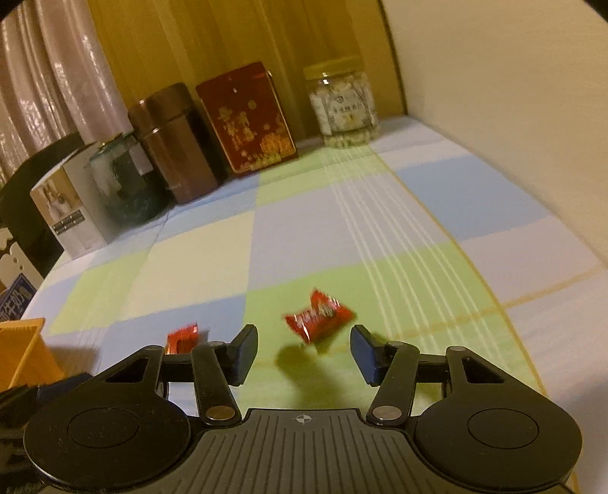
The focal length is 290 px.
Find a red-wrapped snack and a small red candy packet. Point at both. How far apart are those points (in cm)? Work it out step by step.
Red-wrapped snack: at (182, 340), depth ≈ 19.7 cm
Small red candy packet: at (326, 316), depth ≈ 18.0 cm
Gap across the image ≈ 10.9 cm
Depth gap = 19.7 − 18.0 = 1.7 cm
Straight-line distance = √(gap across the image² + depth gap²) = √(10.9² + 1.7²) = 11.0 cm
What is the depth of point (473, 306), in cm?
15.9
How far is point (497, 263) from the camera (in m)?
0.175
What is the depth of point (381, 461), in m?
0.043
